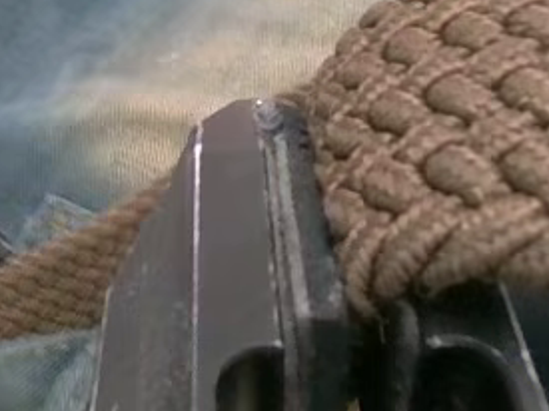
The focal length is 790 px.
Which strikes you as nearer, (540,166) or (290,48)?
(540,166)

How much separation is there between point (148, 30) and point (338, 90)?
0.184 metres

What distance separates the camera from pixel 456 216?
0.059 m

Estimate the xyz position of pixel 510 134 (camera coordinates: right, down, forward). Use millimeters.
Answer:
(18, -6, 61)

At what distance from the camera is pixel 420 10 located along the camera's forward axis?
0.072 meters

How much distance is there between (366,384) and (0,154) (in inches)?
6.74

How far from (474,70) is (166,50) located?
18.2cm

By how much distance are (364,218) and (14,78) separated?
202mm

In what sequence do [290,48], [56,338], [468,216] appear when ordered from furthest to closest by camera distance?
[290,48]
[56,338]
[468,216]

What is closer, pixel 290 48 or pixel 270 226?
pixel 270 226

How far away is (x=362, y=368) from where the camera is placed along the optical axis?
0.066 meters

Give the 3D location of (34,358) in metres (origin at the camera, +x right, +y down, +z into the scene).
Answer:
(-0.050, 0.031, 0.161)

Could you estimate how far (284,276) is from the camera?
63 millimetres

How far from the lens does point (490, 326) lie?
6.2cm

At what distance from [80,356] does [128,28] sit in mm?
124

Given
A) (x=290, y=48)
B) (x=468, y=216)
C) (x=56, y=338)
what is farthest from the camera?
(x=290, y=48)

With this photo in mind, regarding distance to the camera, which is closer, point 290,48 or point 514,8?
point 514,8

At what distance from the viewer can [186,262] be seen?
64 mm

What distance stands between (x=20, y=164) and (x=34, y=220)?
23 mm

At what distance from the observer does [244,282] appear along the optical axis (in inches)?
2.48

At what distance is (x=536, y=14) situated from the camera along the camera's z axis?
0.220 ft

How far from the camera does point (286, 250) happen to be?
0.065m

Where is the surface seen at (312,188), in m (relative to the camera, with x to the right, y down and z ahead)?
(0.003, -0.002, 0.069)
